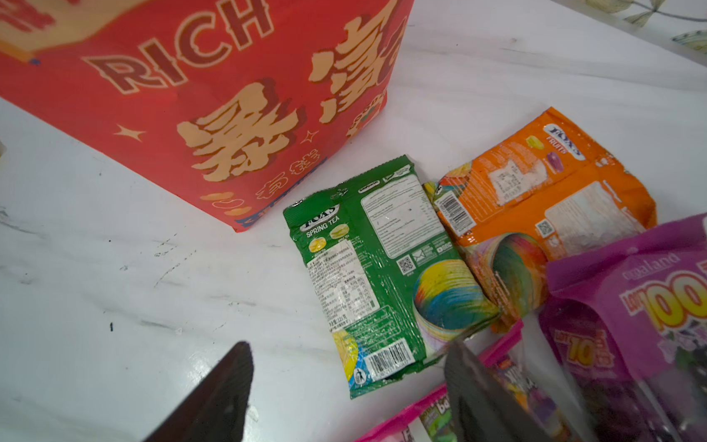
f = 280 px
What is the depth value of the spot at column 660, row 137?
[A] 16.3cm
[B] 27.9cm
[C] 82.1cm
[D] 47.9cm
B
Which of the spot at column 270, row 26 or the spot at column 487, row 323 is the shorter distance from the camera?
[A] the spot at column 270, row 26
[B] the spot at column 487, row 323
A
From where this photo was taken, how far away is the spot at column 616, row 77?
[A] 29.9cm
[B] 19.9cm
A
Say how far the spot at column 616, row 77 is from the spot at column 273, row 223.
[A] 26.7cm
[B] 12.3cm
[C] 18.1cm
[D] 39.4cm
D
